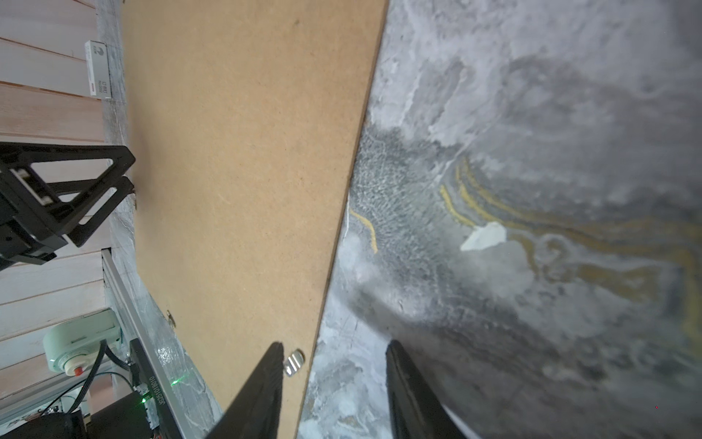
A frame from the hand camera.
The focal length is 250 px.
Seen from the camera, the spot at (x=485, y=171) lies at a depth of 7.1 cm.
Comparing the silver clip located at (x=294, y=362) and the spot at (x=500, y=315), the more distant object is the silver clip located at (x=294, y=362).
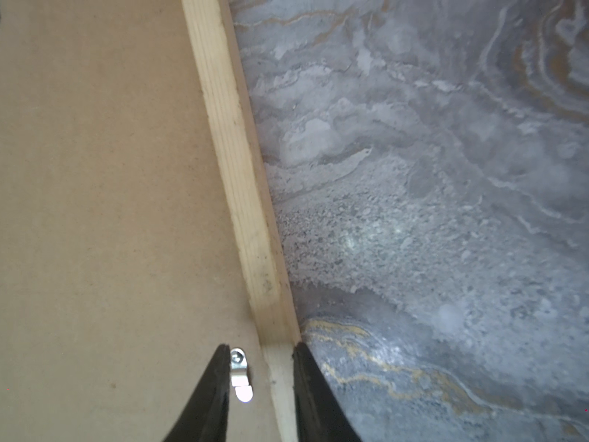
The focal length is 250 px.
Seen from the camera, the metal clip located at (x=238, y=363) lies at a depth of 12.4 cm.
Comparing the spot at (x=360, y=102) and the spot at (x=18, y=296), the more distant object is the spot at (x=18, y=296).
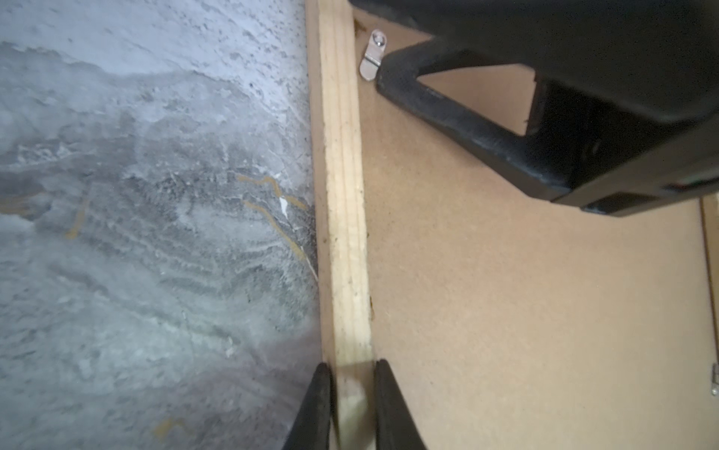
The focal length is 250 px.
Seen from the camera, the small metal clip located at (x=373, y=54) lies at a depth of 10.7 cm.
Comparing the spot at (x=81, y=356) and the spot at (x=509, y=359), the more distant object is the spot at (x=509, y=359).
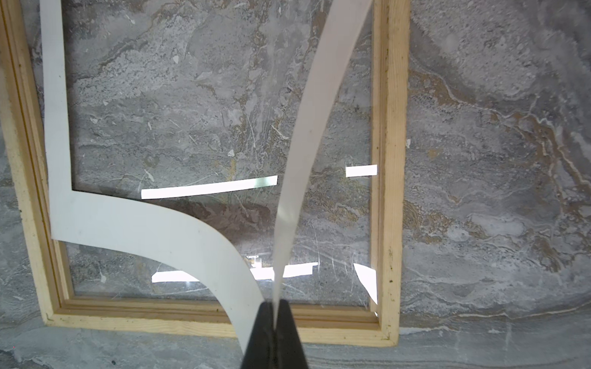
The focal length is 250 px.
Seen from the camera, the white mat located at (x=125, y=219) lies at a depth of 22.5 cm.
